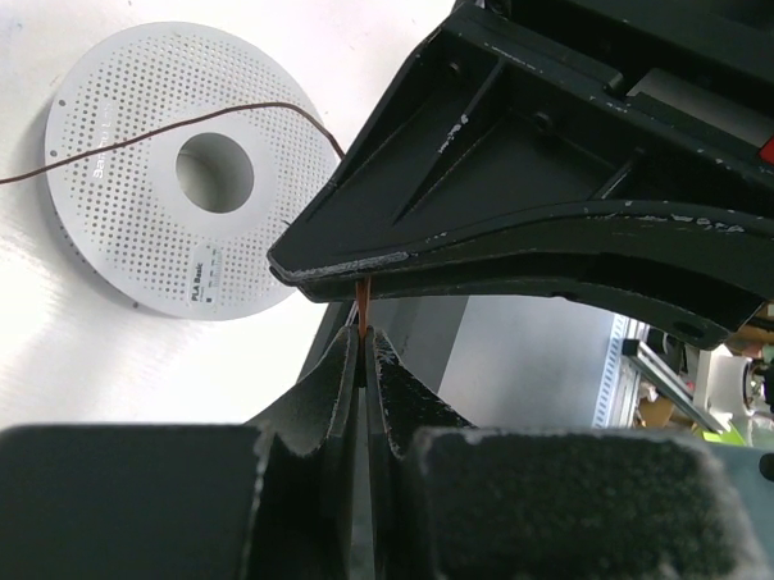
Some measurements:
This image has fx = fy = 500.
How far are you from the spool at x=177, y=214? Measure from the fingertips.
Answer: Distance is 21.5 centimeters.
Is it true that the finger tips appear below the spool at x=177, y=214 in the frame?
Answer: Yes.
